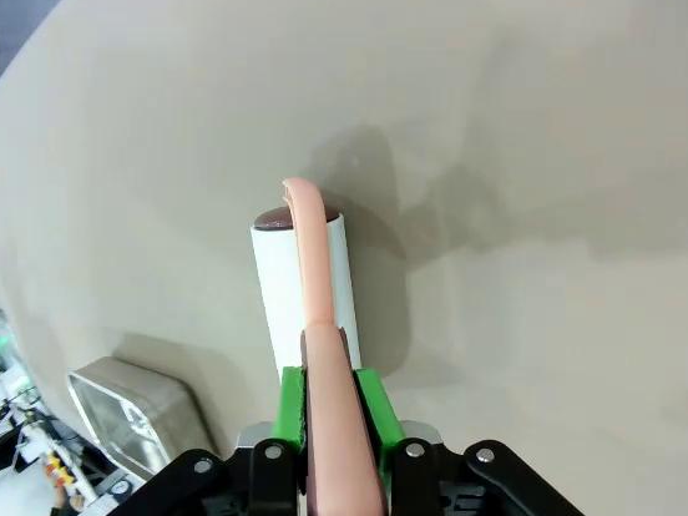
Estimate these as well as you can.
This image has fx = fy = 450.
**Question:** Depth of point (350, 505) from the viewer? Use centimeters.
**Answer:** ~8.8 cm

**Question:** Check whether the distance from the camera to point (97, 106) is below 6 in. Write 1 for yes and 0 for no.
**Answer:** 0

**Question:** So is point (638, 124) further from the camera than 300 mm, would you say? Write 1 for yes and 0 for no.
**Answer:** 0

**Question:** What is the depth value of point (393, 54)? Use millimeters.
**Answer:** ~183 mm

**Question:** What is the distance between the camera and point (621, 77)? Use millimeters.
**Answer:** ~138 mm

